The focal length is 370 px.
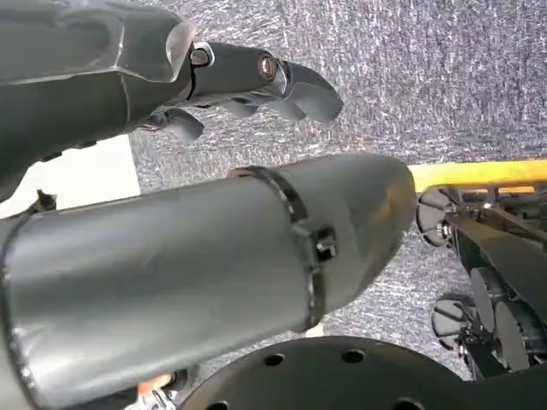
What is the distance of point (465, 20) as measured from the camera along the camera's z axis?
19.75 inches

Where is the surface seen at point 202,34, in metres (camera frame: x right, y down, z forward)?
(-0.145, -0.350, 0.750)

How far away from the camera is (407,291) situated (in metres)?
0.63

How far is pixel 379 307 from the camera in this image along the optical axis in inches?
26.19

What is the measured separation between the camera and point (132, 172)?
0.99 metres

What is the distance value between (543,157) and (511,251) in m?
0.23

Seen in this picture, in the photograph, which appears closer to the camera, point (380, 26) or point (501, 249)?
point (501, 249)

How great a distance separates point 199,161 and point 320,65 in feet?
1.15

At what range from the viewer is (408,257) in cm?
61.5

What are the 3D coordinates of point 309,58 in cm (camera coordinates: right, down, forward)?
(5.9, -24.6, 63.1)

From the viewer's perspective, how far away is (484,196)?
508 mm

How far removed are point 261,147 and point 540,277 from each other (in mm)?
522

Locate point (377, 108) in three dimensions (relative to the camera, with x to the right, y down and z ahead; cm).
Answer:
(15.8, -14.9, 58.6)

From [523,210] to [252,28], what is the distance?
20.36 inches

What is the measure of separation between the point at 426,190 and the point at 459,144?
0.08 metres

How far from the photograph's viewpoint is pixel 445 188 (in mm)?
544

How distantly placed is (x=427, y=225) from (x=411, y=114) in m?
0.17

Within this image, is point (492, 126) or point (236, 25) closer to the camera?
point (492, 126)

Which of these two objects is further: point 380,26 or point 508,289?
point 380,26

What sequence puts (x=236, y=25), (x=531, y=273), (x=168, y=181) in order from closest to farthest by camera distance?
(x=531, y=273) → (x=236, y=25) → (x=168, y=181)

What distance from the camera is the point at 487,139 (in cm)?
51.4

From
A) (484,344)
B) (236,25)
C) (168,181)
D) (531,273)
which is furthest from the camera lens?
(168,181)

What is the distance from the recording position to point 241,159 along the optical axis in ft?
2.50
